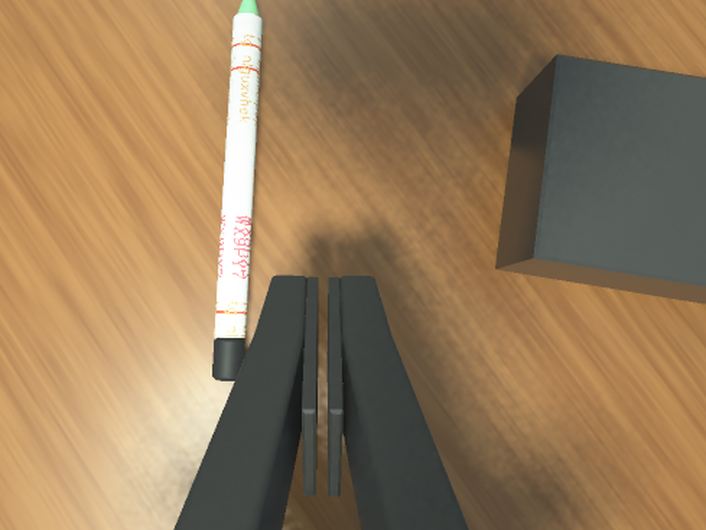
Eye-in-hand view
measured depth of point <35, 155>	18.2cm
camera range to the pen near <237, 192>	17.7cm
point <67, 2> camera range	18.7cm
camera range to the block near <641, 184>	16.0cm
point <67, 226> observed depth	18.1cm
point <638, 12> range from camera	20.1cm
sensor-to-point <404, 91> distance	19.3cm
